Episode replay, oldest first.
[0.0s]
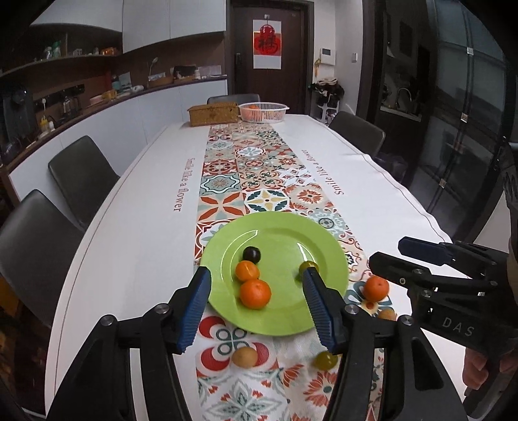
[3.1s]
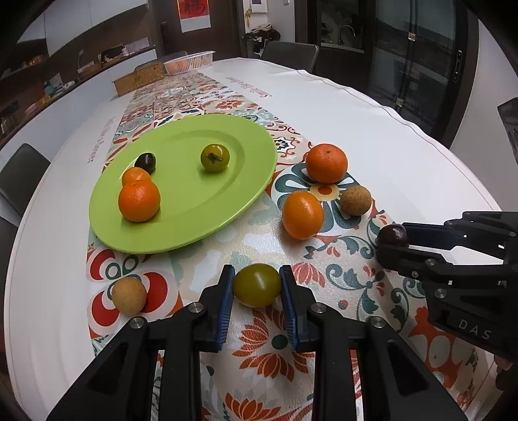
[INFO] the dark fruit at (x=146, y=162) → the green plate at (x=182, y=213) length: 89 mm
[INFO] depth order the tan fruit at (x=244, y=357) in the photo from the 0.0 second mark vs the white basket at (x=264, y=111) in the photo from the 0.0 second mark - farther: The white basket
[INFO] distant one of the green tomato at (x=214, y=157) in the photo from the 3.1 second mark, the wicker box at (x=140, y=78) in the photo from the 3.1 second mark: The wicker box
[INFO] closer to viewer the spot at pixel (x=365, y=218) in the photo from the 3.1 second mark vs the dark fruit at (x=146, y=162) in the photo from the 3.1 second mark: The spot at pixel (x=365, y=218) in the photo from the 3.1 second mark
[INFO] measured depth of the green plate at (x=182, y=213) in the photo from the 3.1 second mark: 164 mm
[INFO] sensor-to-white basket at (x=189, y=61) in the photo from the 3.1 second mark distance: 659 mm
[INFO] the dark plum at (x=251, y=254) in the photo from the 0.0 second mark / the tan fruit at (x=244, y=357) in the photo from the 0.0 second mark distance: 147 mm
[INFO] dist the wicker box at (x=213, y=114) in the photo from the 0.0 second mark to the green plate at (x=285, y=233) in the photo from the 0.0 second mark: 832 mm
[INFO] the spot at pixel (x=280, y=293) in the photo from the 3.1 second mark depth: 112 mm
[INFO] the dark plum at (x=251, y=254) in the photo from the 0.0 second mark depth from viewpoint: 289 mm
